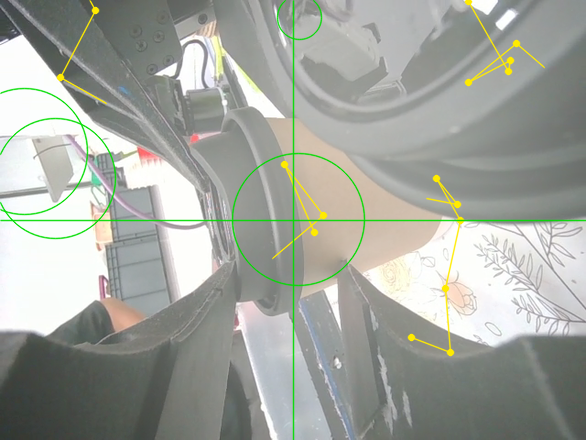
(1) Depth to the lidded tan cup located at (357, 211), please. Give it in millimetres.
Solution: 137 mm.
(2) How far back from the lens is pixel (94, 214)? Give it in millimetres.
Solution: 2529 mm.
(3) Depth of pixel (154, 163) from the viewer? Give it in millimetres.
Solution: 992 mm.
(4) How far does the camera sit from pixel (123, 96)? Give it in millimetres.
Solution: 139 mm.
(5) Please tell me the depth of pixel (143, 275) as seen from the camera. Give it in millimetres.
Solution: 2347 mm.
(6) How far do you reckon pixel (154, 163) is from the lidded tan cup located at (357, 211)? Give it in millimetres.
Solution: 961 mm.
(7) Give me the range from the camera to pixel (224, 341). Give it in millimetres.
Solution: 113 mm.
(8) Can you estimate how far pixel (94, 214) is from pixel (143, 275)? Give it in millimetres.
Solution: 610 mm.
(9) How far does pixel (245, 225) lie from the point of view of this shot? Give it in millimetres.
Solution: 133 mm.
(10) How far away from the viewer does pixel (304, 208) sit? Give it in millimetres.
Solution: 139 mm.
